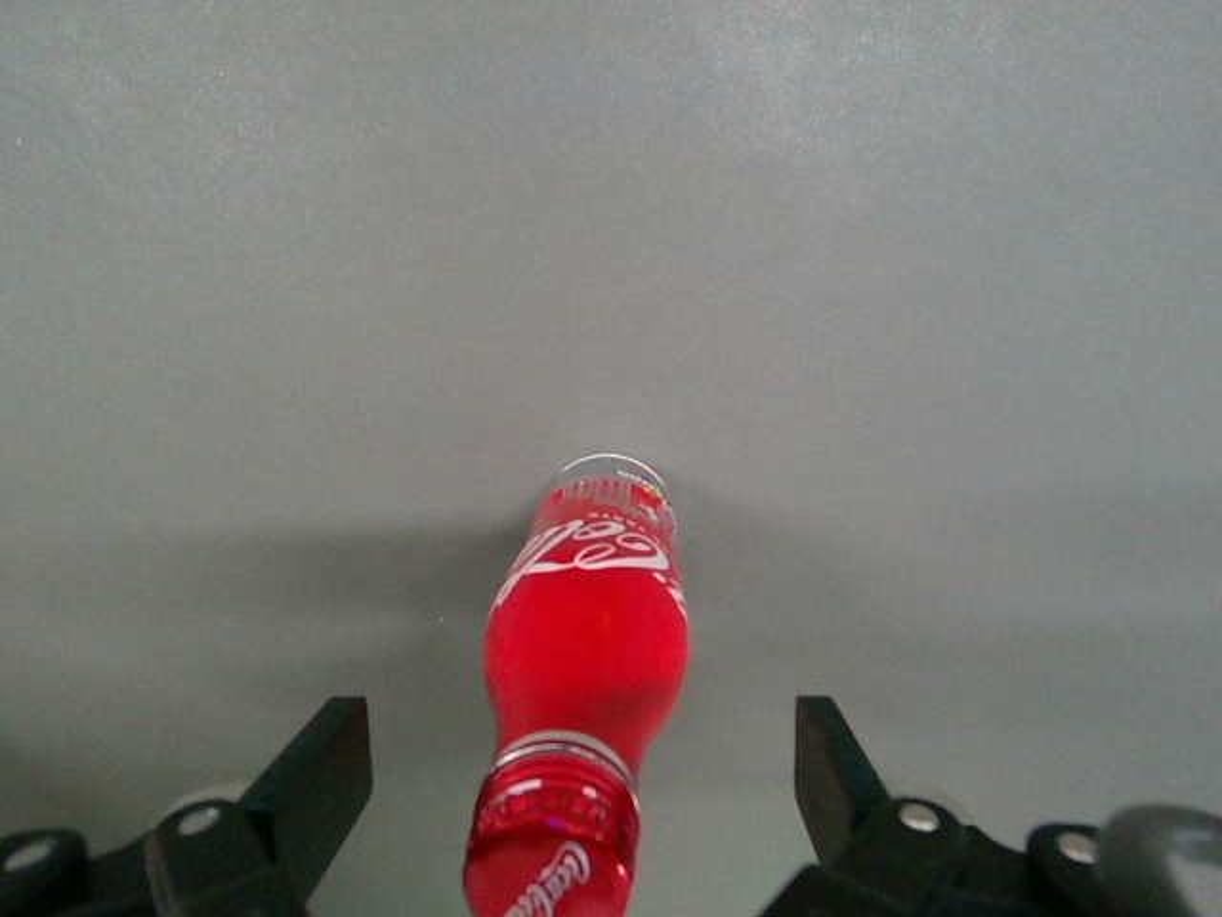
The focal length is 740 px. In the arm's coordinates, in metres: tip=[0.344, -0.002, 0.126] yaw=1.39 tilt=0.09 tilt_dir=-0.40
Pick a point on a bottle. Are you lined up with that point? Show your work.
Bottle: pixel (587, 619)
Spot straight below the gripper: (603, 518)
Error right in the image ≈ 0.003 m
Error up in the image ≈ 0.021 m, after correcting for the viewing angle (in raw pixels, the point is below the landing spot)
Image right, in the arm's axes = (cos(yaw), sin(yaw)) = (cos(1.39), sin(1.39)) = (0.180, 0.984)
Image up, in the arm's axes = (-sin(yaw), cos(yaw)) = (-0.984, 0.180)
Move = error right × image right + error up × image up = 0.003 × (0.180, 0.984) + 0.021 × (-0.984, 0.180) = (-0.020, 0.007) m
New position = tip + move = (0.344, -0.002) + (-0.020, 0.007) = (0.324, 0.005) m
Length of the move = √((-0.020)² + 0.007²) = 0.021 m
Lined up (within 0.02 m)? 0.021 ≥ 0.02, so no
